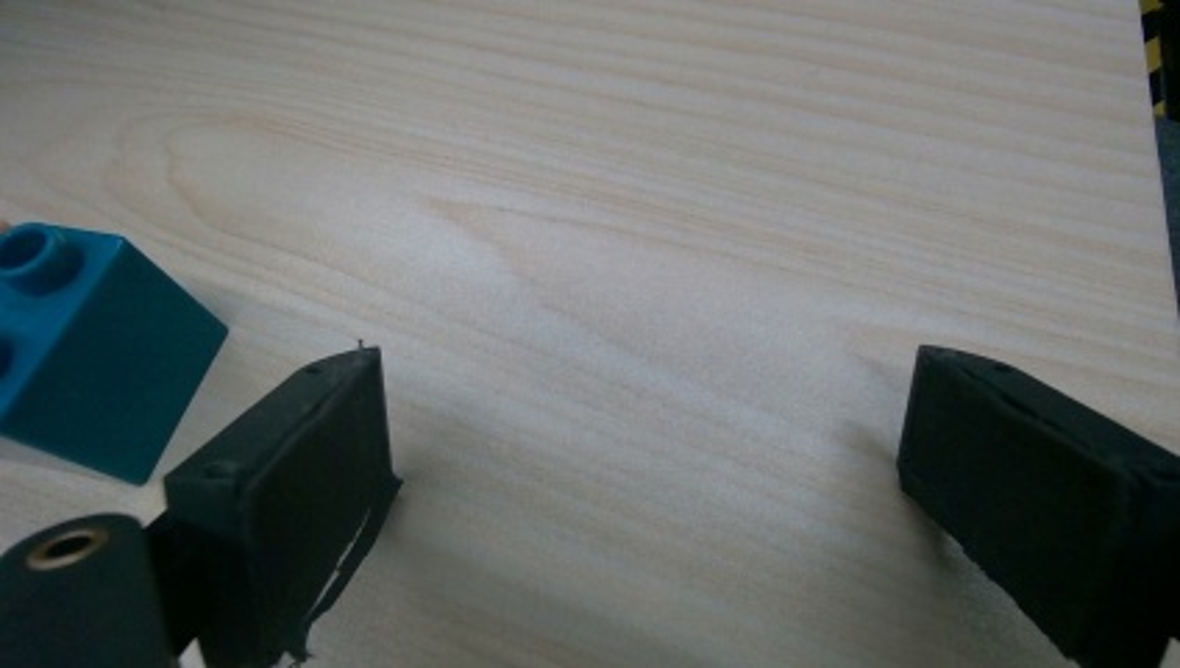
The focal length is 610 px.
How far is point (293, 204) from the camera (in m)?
0.132
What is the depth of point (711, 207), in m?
0.128
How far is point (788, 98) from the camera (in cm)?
14.3
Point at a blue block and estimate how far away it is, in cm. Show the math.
Pixel: (112, 340)
Endpoints: (51, 453), (128, 244)
Size in pixels = √((128 − 51)² + (453 − 244)²) = 223 px
True size ≈ 3.2 cm
Distance = focal length × true size ÷ size in pixels = 610 × 3.2 ÷ 223 = 8.8 cm
